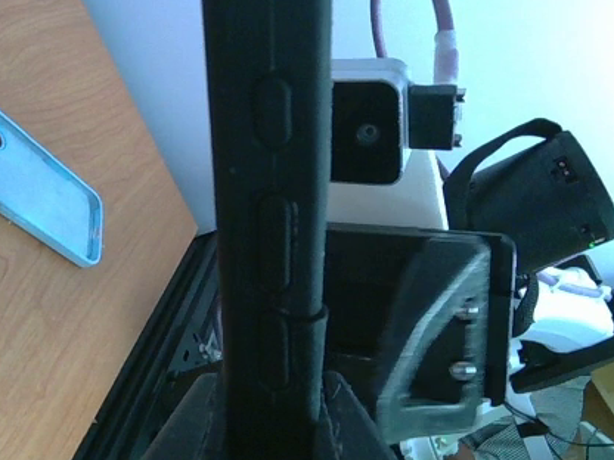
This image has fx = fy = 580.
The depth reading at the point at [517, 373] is 21.5 in.
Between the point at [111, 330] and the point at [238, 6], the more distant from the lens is the point at [111, 330].
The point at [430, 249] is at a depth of 7.7 in.
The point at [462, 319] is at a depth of 7.8 in.
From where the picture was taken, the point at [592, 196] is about 10.4 in away.
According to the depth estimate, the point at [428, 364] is 7.8 in from the camera.
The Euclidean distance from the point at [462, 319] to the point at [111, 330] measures 14.0 in.
